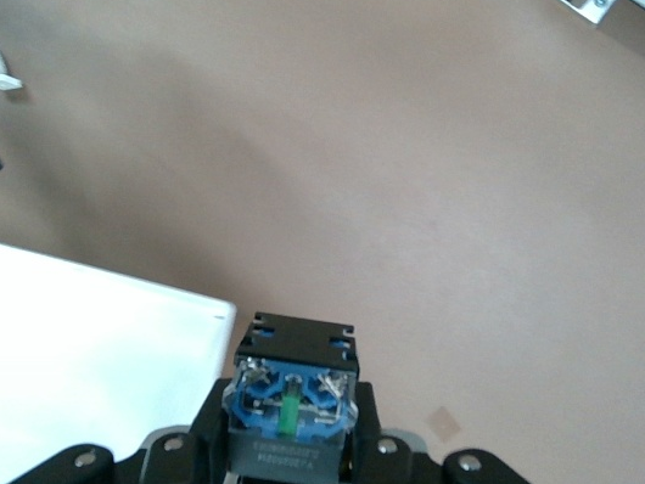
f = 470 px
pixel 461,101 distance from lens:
47.9 cm
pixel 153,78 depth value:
50.2 cm
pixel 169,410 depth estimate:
27.2 cm
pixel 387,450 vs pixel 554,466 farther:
Pixel 554,466
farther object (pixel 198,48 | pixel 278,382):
Pixel 198,48
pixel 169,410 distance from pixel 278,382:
16.6 cm
